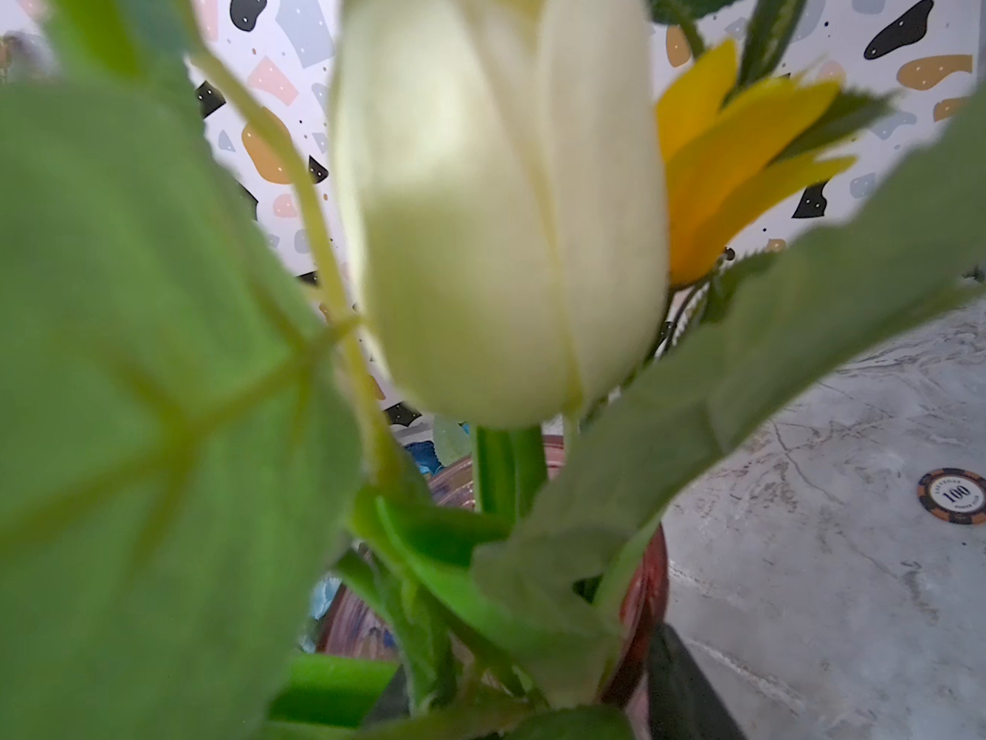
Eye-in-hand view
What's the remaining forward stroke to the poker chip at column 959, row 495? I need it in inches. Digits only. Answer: 7.3
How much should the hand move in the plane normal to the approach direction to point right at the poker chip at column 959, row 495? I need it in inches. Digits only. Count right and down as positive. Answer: (10.1, 4.6)
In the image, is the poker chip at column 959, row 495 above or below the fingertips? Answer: above
